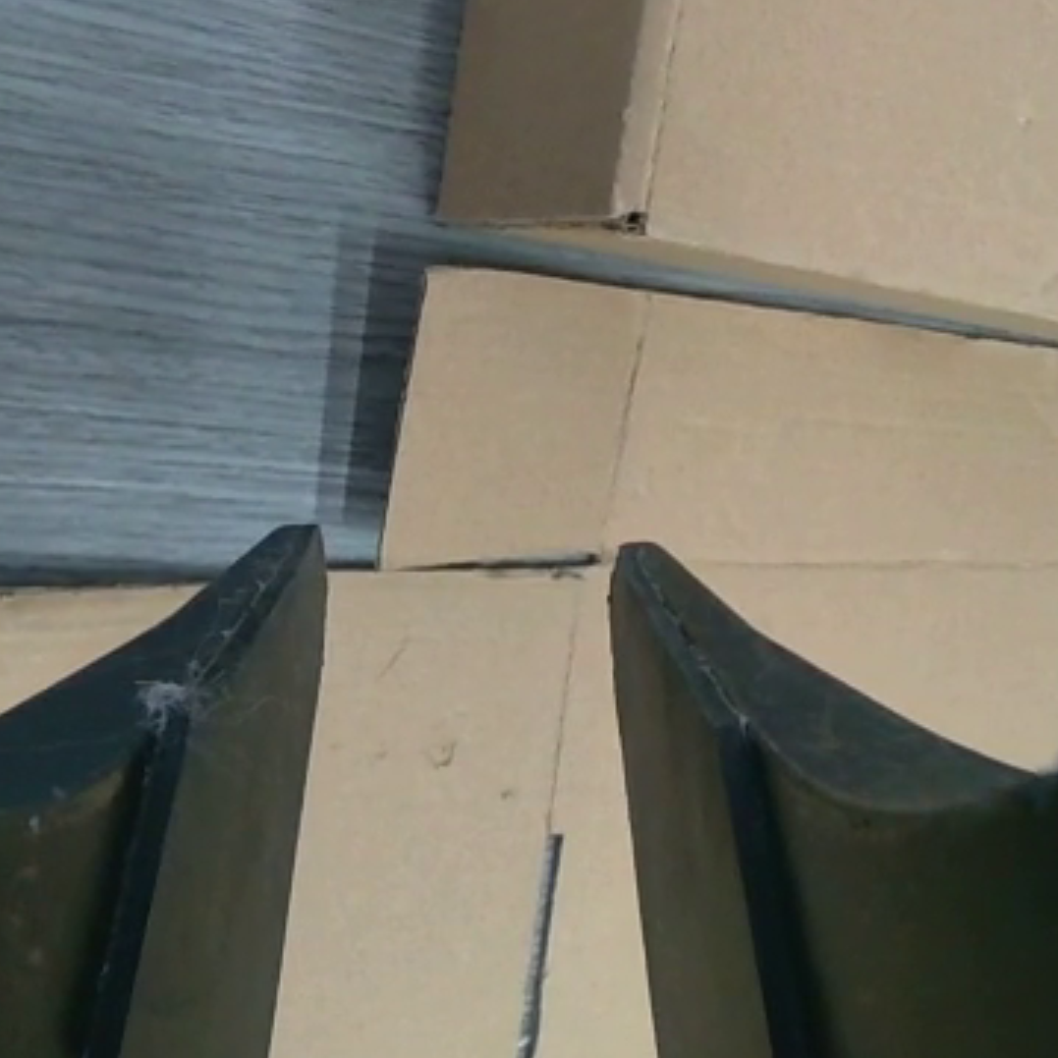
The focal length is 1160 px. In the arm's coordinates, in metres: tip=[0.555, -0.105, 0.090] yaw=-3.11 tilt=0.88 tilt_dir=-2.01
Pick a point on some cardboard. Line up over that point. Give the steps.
Cardboard: at (584, 419)
Spot straight below the gripper: (273, 462)
Offset right in the image ≈ 0.068 m
Offset up in the image ≈ 0.005 m
Image right, in the arm's axes = (cos(yaw), sin(yaw)) = (cos(-3.11), sin(-3.11)) = (-1.000, -0.032)
Image up, in the arm's axes = (-sin(yaw), cos(yaw)) = (0.032, -1.000)
Move = offset right * image right + offset up * image up = 0.068 * (-1.000, -0.032) + 0.005 * (0.032, -1.000) = (-0.068, -0.007) m
Target = tip + move = (0.555, -0.105) + (-0.068, -0.007) = (0.487, -0.112) m
Length of the move = sqrt((-0.068)^2 + (-0.007)^2) = 0.068 m
Lined up before the move (within 0.02 m)? 0.068 >= 0.02, so no
